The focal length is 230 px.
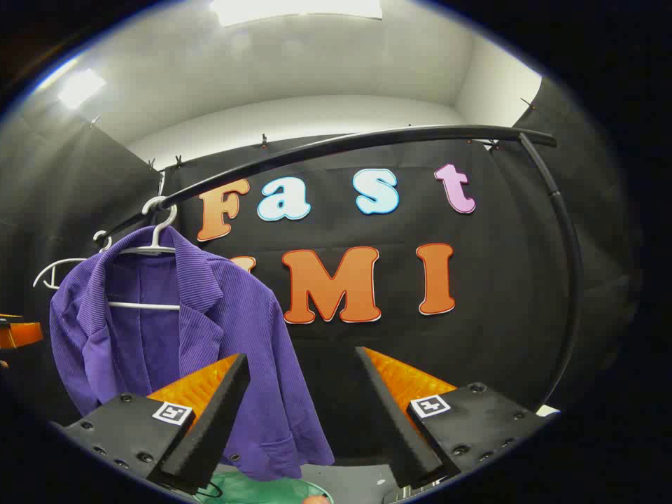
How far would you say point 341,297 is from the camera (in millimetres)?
809

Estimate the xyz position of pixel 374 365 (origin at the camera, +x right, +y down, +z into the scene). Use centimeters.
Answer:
(2.7, 8.0, 12.4)

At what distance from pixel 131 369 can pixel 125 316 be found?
110 mm

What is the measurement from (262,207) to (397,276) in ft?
2.157

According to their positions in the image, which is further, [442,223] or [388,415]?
[442,223]

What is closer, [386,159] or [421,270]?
[421,270]

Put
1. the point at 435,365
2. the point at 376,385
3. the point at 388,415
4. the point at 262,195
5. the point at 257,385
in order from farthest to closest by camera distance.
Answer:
1. the point at 262,195
2. the point at 435,365
3. the point at 257,385
4. the point at 376,385
5. the point at 388,415

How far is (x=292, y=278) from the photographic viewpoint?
2.736 ft

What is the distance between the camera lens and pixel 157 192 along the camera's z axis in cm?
99.3

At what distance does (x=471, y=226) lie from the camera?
85.6cm

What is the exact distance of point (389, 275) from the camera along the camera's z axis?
82.5 centimetres

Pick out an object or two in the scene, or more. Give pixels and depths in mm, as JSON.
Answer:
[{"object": "jacket", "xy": [180, 350], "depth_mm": 232}, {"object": "rail", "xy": [348, 143], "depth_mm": 229}]

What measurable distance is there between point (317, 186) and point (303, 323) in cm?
66.3

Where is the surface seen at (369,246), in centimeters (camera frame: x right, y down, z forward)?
(13.0, -2.6, 86.4)

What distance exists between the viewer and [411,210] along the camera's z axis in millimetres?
903

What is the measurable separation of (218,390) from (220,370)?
0.027m

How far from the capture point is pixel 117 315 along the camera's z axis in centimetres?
22.5

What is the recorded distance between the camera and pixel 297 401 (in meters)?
0.318
